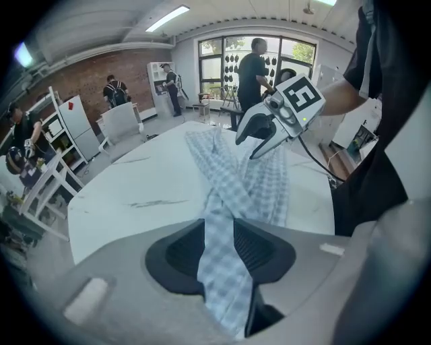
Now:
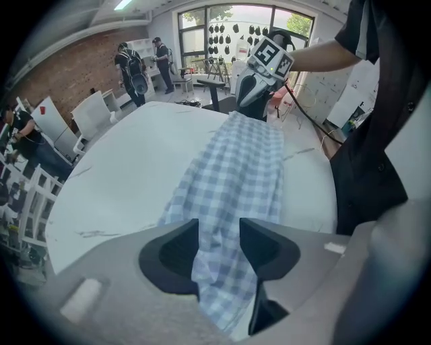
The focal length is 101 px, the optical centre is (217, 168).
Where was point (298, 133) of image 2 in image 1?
[306, 155]
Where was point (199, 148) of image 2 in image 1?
[238, 155]
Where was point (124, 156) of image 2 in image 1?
[182, 154]
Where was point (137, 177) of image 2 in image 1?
[198, 167]
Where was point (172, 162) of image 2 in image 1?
[222, 160]
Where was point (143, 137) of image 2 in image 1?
[195, 144]
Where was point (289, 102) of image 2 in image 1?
hidden
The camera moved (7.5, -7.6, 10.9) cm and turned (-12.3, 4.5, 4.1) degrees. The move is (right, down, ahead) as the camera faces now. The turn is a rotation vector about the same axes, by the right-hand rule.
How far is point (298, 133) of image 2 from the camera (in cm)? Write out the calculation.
In image 1: (306, 155)
Lens distortion: too large to triangulate
Depth ≈ 154.9 cm
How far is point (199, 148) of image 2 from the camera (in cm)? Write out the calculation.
In image 1: (238, 155)
Lens distortion: small
Without the rotation = (238, 155) rotated by (12.3, -4.5, -4.1) degrees = (229, 131)
Parallax in x = 229 - 199 = 30 px
Pixels from centre = 229 - 217 = 12 px
Depth = (focal length · move right - pixels from centre · move ahead) / parallax = (101 · 7.5 - 12 · 10.9) / 30 = (757.5 - 130.8) / 30 = 626.7 / 30 = 20.9 cm
